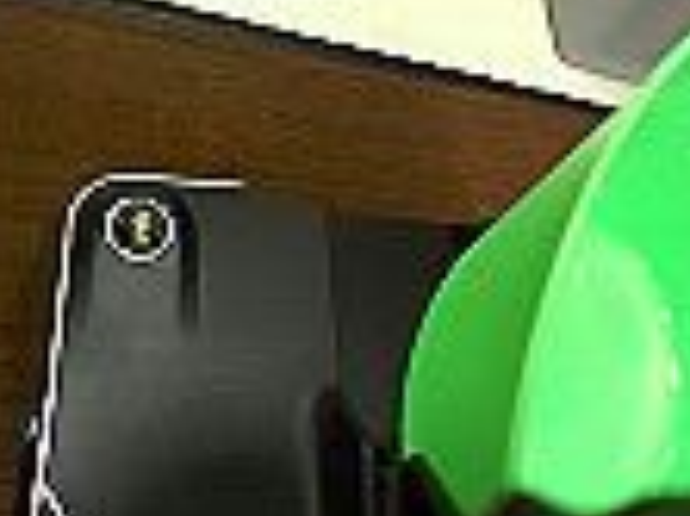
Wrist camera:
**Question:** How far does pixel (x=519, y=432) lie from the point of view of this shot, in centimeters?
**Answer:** roughly 11.1 centimeters

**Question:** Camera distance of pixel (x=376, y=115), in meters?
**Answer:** roughly 0.844 meters

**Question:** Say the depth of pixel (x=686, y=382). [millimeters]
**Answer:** roughly 183 millimeters

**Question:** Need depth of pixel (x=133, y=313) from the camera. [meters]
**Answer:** roughly 0.454 meters

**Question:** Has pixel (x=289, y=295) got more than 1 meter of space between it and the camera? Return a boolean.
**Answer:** false

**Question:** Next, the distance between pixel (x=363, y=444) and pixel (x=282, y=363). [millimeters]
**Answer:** roughly 96 millimeters

